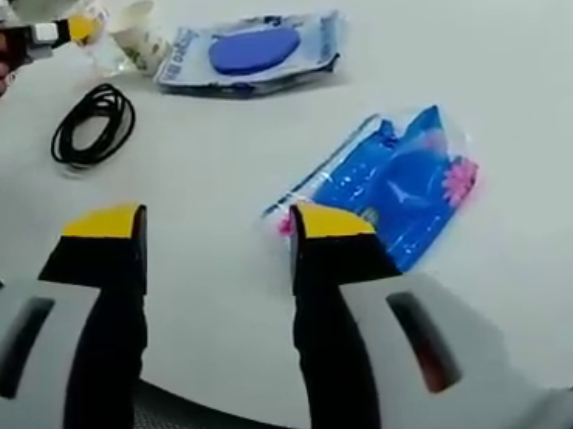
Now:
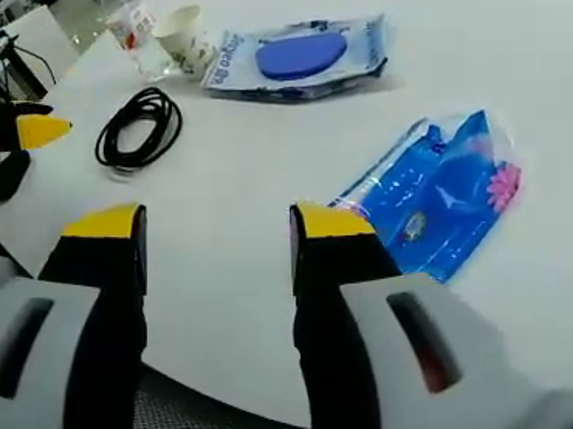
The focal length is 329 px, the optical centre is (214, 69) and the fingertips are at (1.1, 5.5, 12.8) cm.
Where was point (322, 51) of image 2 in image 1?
[275, 47]
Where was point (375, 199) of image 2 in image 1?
[326, 194]
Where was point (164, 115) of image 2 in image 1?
[118, 111]
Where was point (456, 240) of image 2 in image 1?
[411, 236]
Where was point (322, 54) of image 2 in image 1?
[275, 50]
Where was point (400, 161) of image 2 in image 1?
[351, 157]
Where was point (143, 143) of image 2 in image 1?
[97, 139]
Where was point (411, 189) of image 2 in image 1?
[362, 184]
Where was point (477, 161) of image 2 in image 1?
[431, 156]
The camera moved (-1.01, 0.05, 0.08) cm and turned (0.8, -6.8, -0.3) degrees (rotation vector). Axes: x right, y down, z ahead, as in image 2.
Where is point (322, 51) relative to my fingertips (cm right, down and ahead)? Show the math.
Same point in image 1: (275, 47)
Lens distortion: small
Without the rotation = (275, 47) rotated by (-0.8, 6.8, 0.3) degrees = (317, 51)
Disparity in x = 317 - 322 = -5 px, too small to triangulate
Depth by eye ~ 34.3 cm
Right of the camera ~ 11.8 cm
Down from the camera ~ -1.9 cm
Offset = (right, down, depth) - fingertips = (11.8, -1.9, 34.3) - (1.1, 5.5, 12.8) = (10.7, -7.4, 21.5) cm
Between the fingers? no
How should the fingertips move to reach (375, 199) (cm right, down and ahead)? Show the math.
Same point in image 1: (326, 194)
Lens distortion: too large to triangulate
Depth by eye ~ 19.5 cm
Right of the camera ~ 11.2 cm
Down from the camera ~ 9.0 cm
Offset = (right, down, depth) - fingertips = (11.2, 9.0, 19.5) - (1.1, 5.5, 12.8) = (10.1, 3.5, 6.7) cm
Between the fingers? no
